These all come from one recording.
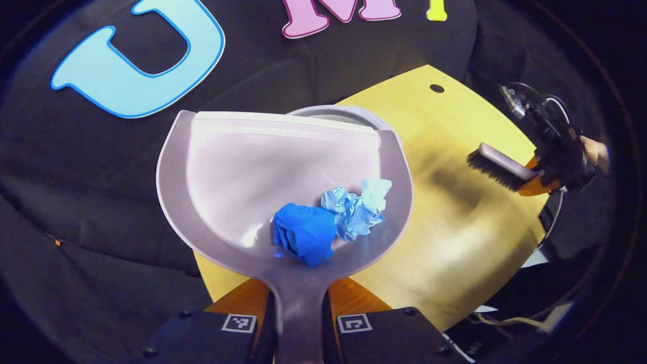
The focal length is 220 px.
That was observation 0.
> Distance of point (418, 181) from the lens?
374 millimeters
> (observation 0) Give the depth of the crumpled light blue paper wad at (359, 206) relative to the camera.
159 millimeters
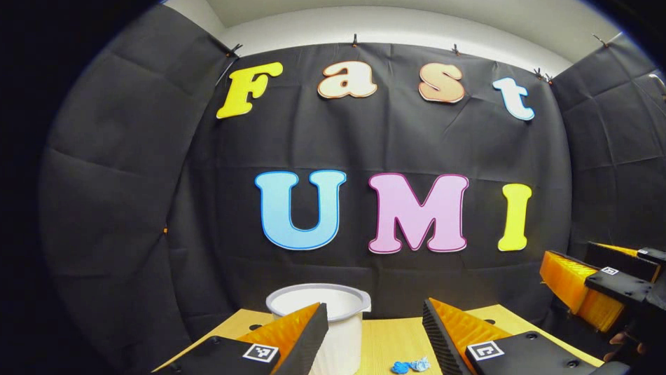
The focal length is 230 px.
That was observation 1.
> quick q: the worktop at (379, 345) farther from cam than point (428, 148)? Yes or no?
no
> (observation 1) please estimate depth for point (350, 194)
708 millimeters
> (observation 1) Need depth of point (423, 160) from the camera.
683 millimeters
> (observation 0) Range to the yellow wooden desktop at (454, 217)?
330 millimeters
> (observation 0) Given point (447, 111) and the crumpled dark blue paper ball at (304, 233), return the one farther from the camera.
point (447, 111)
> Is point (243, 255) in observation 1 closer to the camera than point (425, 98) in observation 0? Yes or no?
no
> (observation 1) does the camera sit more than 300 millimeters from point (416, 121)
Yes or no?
yes
